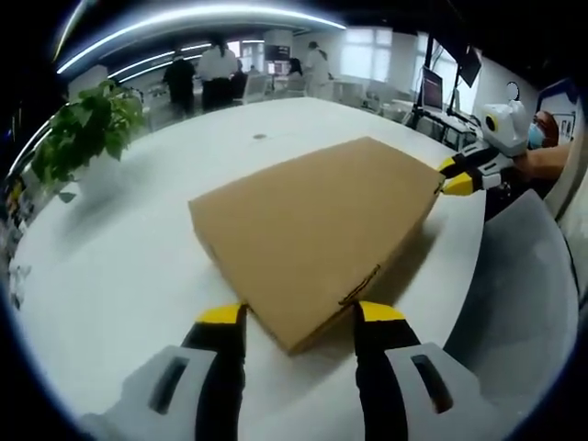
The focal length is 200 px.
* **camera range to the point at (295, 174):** 19 centimetres
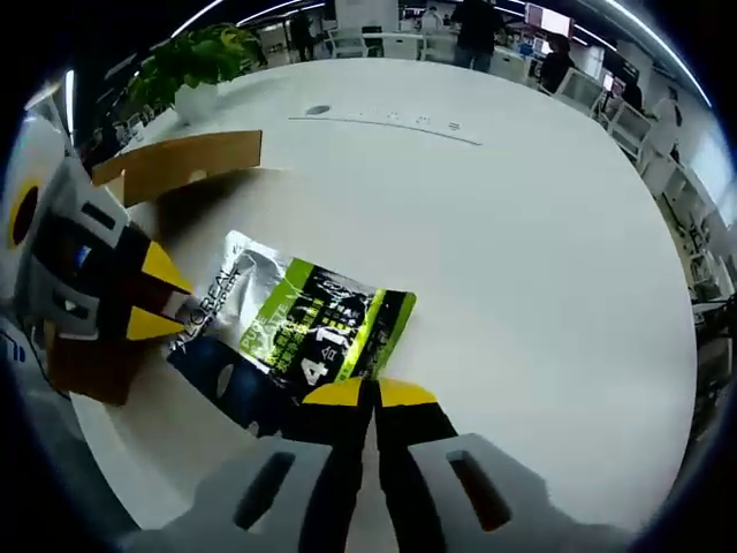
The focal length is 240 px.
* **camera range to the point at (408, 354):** 13 centimetres
